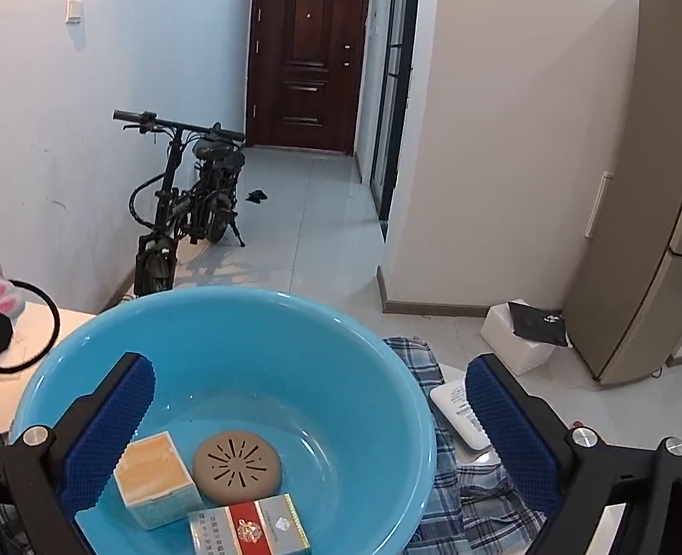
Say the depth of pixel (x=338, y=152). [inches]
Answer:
153.5 inches
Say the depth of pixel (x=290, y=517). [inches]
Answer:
10.0 inches
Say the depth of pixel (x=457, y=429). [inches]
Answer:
14.6 inches
